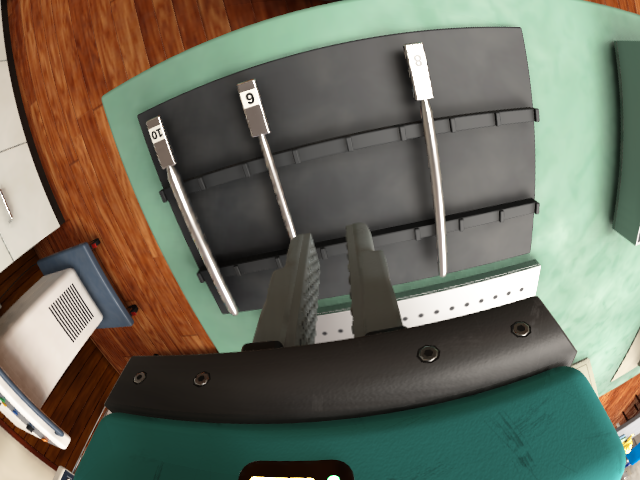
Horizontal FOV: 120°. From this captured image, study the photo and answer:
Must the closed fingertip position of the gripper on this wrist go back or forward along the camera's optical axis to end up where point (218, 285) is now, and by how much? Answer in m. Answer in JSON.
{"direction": "forward", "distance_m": 0.086}

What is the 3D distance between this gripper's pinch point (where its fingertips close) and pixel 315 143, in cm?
8.1

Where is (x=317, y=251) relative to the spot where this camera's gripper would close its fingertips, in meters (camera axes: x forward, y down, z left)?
(0.080, 0.006, 0.008)

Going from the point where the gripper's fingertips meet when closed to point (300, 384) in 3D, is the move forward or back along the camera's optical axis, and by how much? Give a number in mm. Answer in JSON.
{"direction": "back", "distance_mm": 96}

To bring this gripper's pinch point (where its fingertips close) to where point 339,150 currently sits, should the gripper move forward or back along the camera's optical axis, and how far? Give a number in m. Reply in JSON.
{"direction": "forward", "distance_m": 0.044}

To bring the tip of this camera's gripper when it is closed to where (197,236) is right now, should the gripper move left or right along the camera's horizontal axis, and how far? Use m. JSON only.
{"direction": "left", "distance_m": 0.099}

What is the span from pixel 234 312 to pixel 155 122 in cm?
16.6

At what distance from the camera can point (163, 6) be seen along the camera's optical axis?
759 millimetres

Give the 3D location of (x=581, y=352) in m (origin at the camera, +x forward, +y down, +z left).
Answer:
(0.317, 0.168, -0.390)

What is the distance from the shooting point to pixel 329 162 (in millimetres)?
210

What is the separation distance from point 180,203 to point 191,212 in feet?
0.035

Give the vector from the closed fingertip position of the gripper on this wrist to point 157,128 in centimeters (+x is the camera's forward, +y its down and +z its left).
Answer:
(3.0, -8.1, 11.9)

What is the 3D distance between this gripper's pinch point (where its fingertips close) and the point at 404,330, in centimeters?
9.2

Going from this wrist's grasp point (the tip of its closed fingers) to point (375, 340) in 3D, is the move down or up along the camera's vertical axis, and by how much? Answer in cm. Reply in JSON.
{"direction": "down", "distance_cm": 1.8}

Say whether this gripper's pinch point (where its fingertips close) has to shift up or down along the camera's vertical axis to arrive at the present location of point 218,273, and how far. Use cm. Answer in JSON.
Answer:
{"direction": "down", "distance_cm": 2.4}

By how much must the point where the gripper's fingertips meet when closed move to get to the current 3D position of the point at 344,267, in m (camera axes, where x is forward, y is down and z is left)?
(0.098, 0.020, -0.014)

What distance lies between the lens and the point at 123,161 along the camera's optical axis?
0.215 meters

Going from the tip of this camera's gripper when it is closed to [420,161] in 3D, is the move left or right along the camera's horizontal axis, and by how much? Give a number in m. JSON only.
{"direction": "right", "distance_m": 0.066}

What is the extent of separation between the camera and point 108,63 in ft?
2.767
